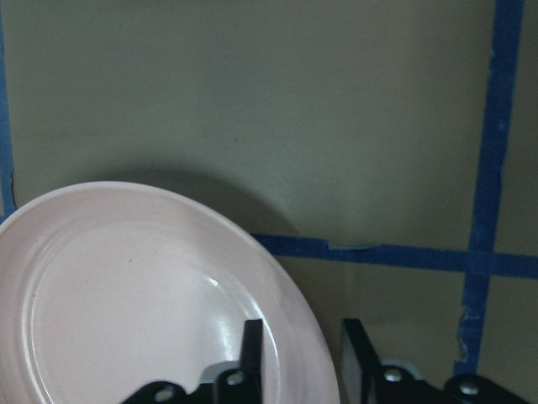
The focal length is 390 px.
1. Where does the cream plate at (x=131, y=286) sit, left or right, with respect to the gripper?
left
2. How much reach is still needed along the approach axis to get level with the cream plate at (x=131, y=286)? Write numbers in words.
five centimetres
